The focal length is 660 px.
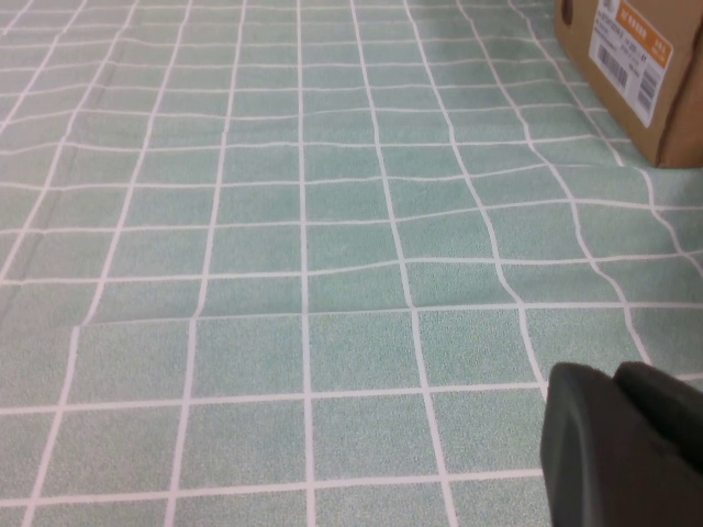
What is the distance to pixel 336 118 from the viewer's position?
0.439 m

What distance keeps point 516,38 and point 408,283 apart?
12.21 inches

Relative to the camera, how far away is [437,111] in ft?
1.460

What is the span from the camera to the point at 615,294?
12.18 inches

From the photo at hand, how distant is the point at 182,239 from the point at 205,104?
0.488 feet

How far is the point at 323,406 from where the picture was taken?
26.1 cm

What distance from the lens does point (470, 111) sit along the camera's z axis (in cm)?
44.4

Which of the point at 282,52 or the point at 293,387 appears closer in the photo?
the point at 293,387

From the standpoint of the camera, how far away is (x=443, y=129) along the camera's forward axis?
0.427 meters

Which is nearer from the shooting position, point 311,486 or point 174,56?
point 311,486

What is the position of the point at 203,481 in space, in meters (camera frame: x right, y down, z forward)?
(-0.051, 0.074, 0.237)

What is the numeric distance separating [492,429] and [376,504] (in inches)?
2.15

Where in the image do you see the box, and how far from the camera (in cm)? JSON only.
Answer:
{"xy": [648, 66], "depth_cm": 38.3}

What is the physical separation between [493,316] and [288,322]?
0.303 ft

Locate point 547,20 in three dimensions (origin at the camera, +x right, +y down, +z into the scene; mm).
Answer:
(168, -213, 563)

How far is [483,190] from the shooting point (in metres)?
0.374

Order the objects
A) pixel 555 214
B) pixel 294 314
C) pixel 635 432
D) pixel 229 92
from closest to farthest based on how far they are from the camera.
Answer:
pixel 635 432 < pixel 294 314 < pixel 555 214 < pixel 229 92

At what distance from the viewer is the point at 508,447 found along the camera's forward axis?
9.74 inches
